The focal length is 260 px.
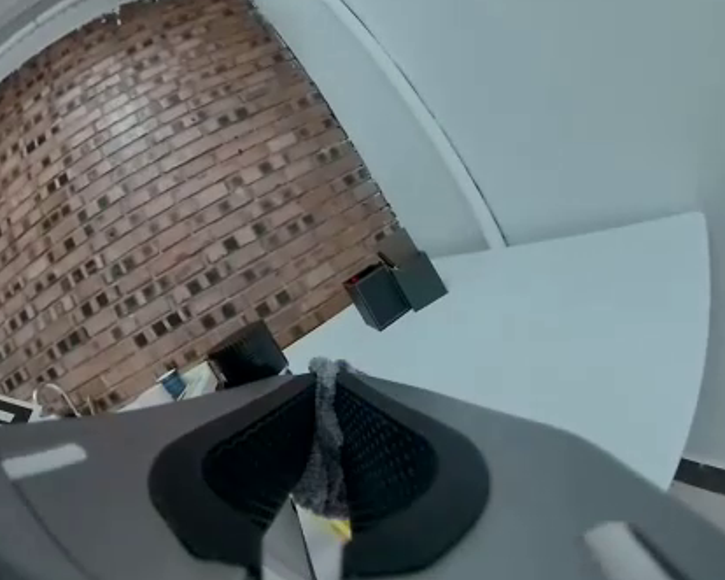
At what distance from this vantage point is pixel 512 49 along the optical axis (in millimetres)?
302

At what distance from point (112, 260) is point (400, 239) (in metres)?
0.87

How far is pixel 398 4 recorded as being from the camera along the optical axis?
1.206ft

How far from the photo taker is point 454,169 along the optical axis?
1.832 ft

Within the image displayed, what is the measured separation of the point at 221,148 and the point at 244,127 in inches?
4.35

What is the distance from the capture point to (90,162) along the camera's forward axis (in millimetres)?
547

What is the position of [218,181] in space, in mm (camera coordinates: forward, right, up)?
(720, -463, 340)

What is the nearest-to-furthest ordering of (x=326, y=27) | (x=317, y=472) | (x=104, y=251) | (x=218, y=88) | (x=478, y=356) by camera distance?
(x=317, y=472) → (x=478, y=356) → (x=326, y=27) → (x=104, y=251) → (x=218, y=88)

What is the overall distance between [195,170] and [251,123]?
25.5 centimetres

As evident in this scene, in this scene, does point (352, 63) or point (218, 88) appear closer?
point (352, 63)

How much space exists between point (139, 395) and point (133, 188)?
0.68 m

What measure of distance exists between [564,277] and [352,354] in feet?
1.26

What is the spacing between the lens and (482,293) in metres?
0.46

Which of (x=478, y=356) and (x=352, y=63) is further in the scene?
(x=352, y=63)

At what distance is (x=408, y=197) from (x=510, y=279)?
0.47m

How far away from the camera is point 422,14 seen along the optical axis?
0.36m

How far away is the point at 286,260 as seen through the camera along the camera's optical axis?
82.0cm

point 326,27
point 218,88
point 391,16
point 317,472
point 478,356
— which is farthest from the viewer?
point 218,88

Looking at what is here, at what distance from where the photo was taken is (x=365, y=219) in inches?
35.49

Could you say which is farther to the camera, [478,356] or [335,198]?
[335,198]

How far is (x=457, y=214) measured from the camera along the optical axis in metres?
0.67

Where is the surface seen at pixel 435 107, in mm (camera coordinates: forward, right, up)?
(506, 176, 405)

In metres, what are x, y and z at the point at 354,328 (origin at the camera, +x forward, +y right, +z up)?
(0.640, -0.018, -0.093)
